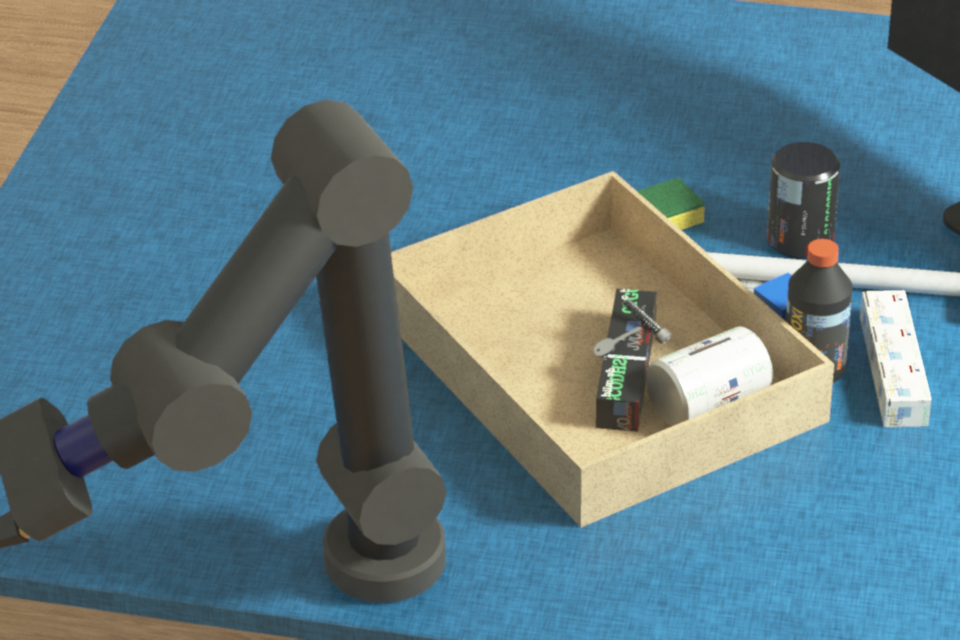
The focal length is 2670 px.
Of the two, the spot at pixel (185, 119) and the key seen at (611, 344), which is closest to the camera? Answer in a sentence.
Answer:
Between the key seen at (611, 344) and the spot at pixel (185, 119), the nearer to the camera turns out to be the key seen at (611, 344).
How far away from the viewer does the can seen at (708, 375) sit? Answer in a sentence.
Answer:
In this image, the depth of the can seen at (708, 375) is roughly 8.7 ft.
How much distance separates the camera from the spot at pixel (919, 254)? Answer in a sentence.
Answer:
The photo places the spot at pixel (919, 254) at a depth of 9.6 ft.
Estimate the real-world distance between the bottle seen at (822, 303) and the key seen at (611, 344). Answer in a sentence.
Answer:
The 3D distance between the bottle seen at (822, 303) and the key seen at (611, 344) comes to 0.7 ft.
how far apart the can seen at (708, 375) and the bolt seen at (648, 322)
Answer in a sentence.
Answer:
The can seen at (708, 375) and the bolt seen at (648, 322) are 0.4 ft apart.
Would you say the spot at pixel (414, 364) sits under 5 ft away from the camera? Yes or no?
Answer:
no
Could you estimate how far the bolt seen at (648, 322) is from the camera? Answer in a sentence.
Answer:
The camera is separated from the bolt seen at (648, 322) by 9.1 ft.
